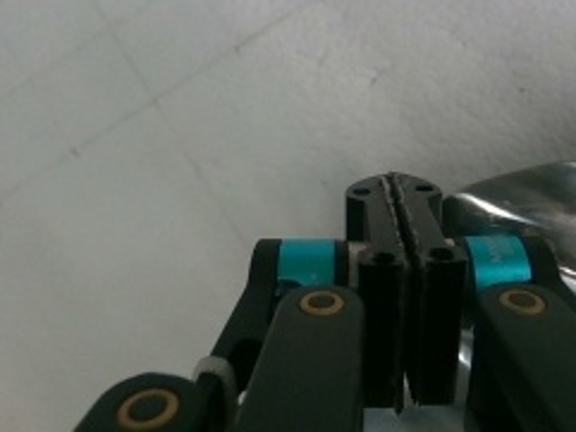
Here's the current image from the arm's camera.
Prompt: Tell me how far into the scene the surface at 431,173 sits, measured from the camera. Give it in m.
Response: 0.125 m.

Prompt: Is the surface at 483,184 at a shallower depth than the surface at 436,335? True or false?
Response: False.

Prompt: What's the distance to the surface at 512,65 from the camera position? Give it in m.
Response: 0.120 m.

